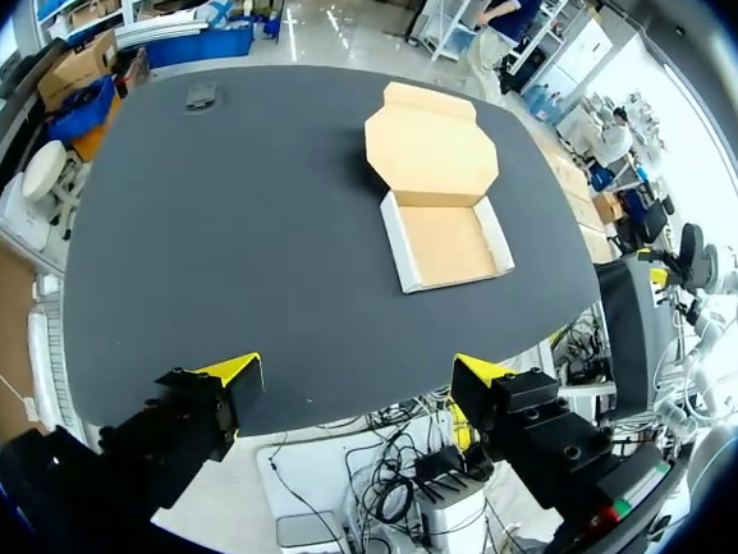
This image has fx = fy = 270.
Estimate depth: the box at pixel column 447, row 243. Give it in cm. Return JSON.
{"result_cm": 41.9}
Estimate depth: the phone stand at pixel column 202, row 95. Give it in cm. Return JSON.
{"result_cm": 36.1}
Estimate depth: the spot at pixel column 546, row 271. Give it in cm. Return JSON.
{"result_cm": 49.2}
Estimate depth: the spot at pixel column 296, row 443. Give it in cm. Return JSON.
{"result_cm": 82.1}
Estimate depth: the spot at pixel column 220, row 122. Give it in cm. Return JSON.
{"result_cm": 36.3}
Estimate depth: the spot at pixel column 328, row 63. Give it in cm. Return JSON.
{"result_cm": 168.5}
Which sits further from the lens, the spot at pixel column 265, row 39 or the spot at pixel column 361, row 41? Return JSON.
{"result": "spot at pixel column 361, row 41"}
